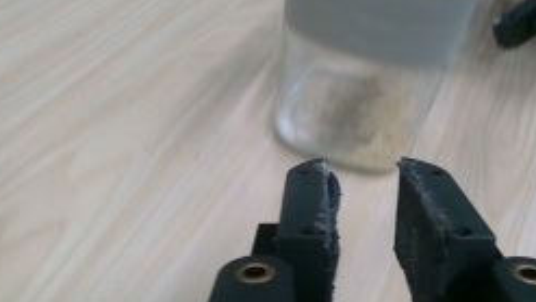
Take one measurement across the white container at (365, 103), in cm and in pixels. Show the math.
Real span ≈ 6.7 cm
Edges: (287, 28), (458, 43)
Apparent span = √((458 − 287)² + (43 − 28)²) = 172 px
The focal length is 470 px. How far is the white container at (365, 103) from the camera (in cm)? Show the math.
Depth = focal length × real span / apparent span = 470 × 6.7 / 172 = 18.3 cm
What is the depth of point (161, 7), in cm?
29.3
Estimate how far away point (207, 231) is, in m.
0.199
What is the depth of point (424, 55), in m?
0.176
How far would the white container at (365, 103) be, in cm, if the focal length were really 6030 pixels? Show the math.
Depth = focal length × real span / apparent span = 6030 × 6.7 / 172 = 234.9 cm
